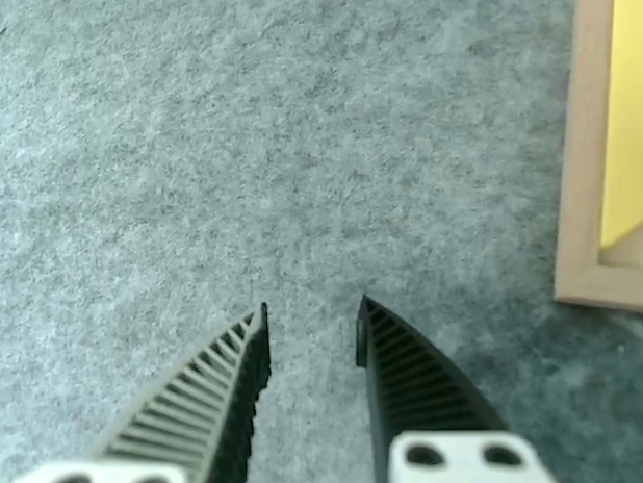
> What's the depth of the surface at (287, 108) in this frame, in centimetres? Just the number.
18.6
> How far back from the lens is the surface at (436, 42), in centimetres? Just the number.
17.2
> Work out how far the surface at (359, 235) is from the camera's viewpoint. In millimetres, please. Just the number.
162
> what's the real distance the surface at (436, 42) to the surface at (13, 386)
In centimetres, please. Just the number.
21.6
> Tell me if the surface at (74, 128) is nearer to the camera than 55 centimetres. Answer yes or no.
Yes.
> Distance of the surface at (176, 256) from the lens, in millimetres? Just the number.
185
